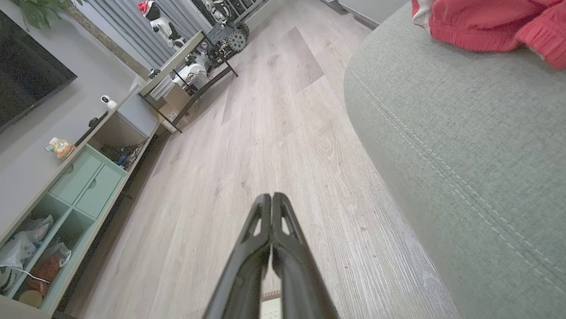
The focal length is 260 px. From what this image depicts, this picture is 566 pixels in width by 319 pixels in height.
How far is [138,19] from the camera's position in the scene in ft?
10.27

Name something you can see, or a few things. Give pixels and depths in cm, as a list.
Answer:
- low cabinet (63, 207): 135.5 cm
- side table (190, 68): 295.8 cm

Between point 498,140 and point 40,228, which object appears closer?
point 498,140

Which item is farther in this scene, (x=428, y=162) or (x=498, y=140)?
(x=428, y=162)

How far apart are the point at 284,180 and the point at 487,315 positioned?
0.76 meters

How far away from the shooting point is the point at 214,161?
4.694 ft

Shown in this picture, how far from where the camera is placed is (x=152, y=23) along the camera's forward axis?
2948 millimetres

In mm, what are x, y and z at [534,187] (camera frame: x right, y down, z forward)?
(161, 18, 173)

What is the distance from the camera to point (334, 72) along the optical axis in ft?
4.06

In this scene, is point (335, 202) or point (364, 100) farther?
point (335, 202)

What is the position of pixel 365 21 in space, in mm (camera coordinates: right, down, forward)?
(353, -592, 1147)

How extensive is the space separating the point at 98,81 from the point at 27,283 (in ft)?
6.27

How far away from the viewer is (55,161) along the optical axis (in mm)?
1735

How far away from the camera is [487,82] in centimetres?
22.7

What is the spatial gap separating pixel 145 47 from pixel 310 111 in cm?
307.7

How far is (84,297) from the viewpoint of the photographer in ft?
4.45

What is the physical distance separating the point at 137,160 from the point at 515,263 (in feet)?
7.04

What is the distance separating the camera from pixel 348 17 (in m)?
1.60
